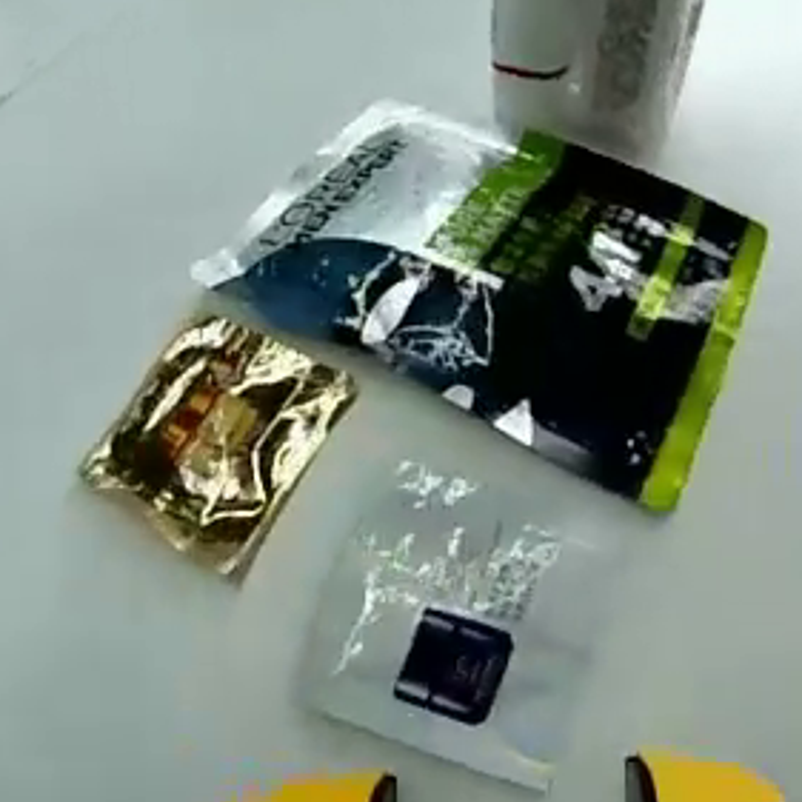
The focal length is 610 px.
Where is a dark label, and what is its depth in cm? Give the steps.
Position in the image: (446, 632)
Opposite edges: (438, 714), (470, 617)
Size in the image = √((470 - 438)² + (714 - 617)²) = 102 px
Real size ≈ 2.4 cm
Depth = focal length × real size / size in the image = 610 × 2.4 / 102 = 14.4 cm
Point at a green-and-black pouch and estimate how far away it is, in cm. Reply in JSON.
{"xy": [509, 303], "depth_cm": 16.7}
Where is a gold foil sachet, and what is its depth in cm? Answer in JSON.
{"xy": [212, 418], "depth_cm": 15.5}
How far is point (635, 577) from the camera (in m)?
0.141
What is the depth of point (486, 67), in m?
0.224
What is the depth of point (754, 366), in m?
0.164
